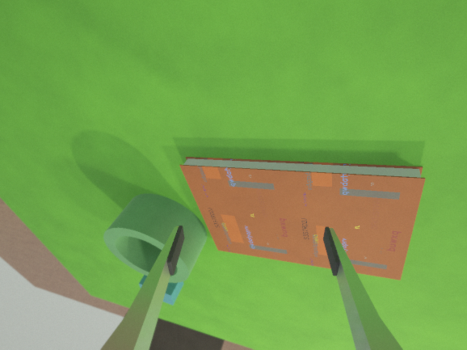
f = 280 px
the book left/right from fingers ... 4.3 centimeters right
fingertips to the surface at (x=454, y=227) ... 16.8 centimeters
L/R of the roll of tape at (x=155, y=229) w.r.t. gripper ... Left
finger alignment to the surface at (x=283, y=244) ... 2.8 centimeters right and 9.6 centimeters down
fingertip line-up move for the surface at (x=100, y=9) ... 10.4 centimeters left and 11.4 centimeters up
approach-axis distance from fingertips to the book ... 6.1 centimeters
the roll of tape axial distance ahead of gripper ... 8.6 centimeters
